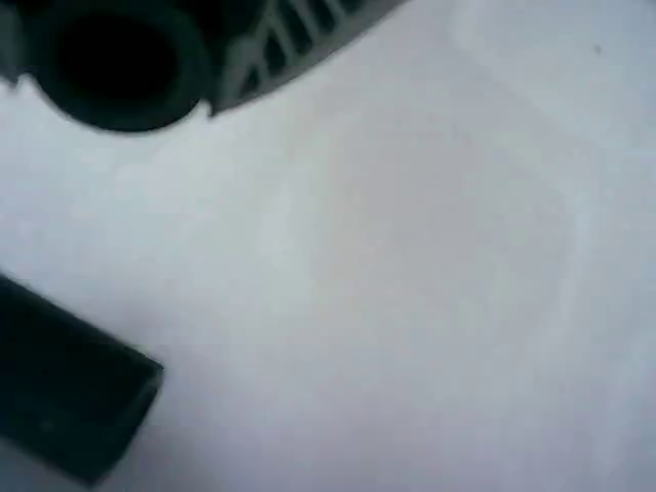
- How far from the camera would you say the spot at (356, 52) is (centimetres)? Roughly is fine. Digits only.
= 16
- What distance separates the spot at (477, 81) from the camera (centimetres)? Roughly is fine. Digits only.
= 16
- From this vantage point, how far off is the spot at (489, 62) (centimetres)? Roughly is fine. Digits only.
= 16
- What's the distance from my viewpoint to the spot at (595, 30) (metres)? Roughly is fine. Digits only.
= 0.15
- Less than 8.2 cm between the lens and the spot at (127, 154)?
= No
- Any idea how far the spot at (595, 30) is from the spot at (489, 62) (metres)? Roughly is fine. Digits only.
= 0.03
